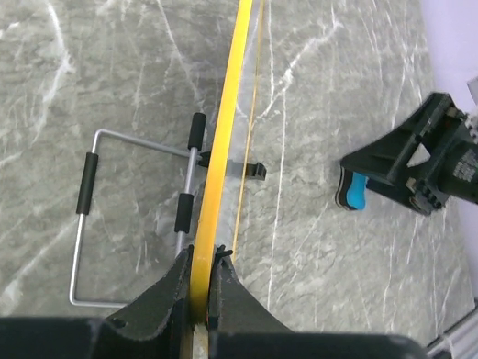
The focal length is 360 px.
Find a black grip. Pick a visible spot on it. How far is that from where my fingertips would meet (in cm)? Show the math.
Where the fingertips would meet: at (205, 258), depth ~ 14.9 cm
Black grip: at (85, 194), depth ~ 30.6 cm
Forward = object depth - fingertip depth = 30.6 - 14.9 = 15.7 cm
Right of the fingertips ~ -10.8 cm
Down from the fingertips ~ -3.6 cm
Distance = sqrt(forward**2 + right**2 + down**2) = sqrt(15.7**2 + (-10.8)**2 + (-3.6)**2) = 19.4 cm
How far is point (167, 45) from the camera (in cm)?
36.1
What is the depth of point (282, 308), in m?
0.415
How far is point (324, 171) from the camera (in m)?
0.470
